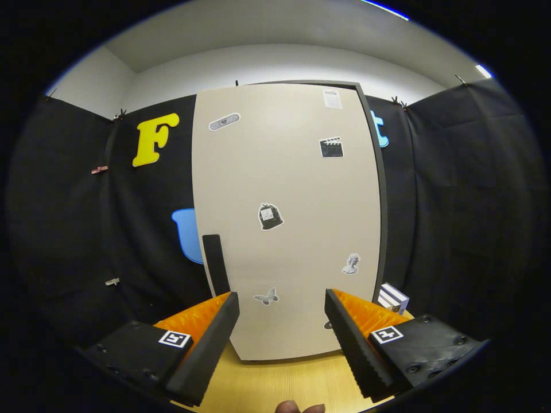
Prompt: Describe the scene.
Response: A two-jawed gripper with orange inner parts faces a large beige panel with a dark handle and several black-and-white stickers. Black fabric hangs on the walls around it, with large colourful letter shapes on it. The surface below is yellowish wood.

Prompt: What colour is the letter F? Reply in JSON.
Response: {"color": "yellow"}

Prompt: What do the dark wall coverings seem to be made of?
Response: Black fabric

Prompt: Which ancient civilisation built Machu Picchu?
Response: Machu Picchu was built by the Inca in the 15th century.

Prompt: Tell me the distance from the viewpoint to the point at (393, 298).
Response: 0.471 m

